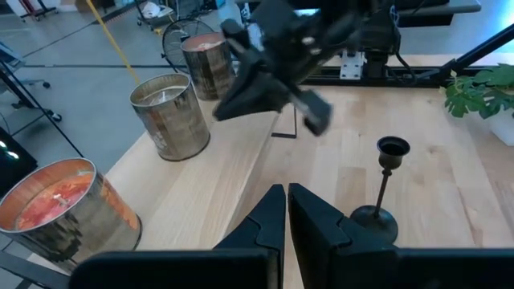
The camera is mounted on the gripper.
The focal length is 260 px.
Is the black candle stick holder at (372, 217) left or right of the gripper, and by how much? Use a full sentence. Laterally, the black candle stick holder at (372, 217) lies away from the gripper tips by 158 millimetres right.
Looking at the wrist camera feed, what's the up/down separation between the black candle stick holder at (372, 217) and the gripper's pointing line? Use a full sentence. In the gripper's frame, the black candle stick holder at (372, 217) sits relative to its pointing line, up or down, at 174 millimetres down.
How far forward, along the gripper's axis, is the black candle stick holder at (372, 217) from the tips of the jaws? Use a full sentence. In the pointing direction, the distance still to close between the jaws and the black candle stick holder at (372, 217) is 231 millimetres.
